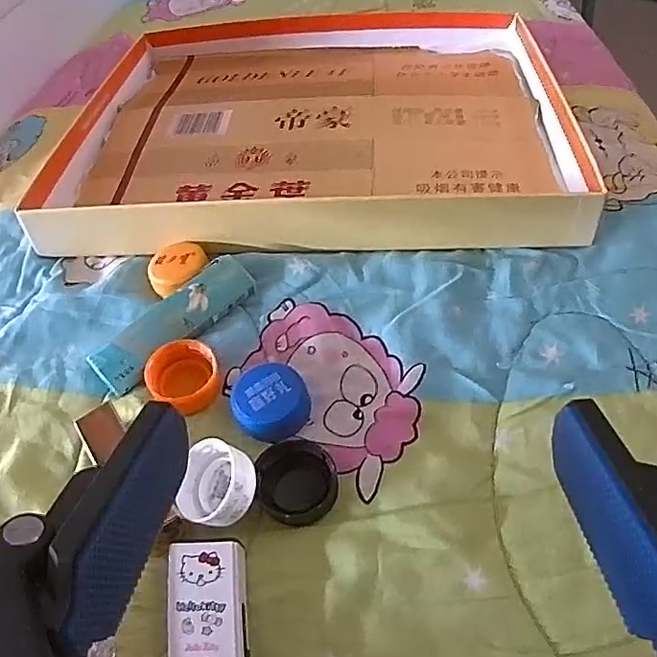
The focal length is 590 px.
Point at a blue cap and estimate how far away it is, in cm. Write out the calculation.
Position in the image: (271, 402)
Endpoints: (231, 414), (308, 391)
Apparent size = sqrt((308 - 231)^2 + (414 - 391)^2) = 80 px
Real size: about 3.0 cm
Distance from the camera = focal length * real size / apparent size = 590 * 3.0 / 80 = 22.1 cm
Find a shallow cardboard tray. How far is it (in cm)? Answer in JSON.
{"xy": [303, 229], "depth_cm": 27.6}
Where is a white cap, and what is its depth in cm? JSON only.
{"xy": [217, 481], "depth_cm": 18.8}
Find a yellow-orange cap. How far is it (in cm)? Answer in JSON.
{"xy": [178, 268], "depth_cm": 26.6}
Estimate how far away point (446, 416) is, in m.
0.22
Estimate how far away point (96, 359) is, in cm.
22.8
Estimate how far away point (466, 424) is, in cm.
21.5
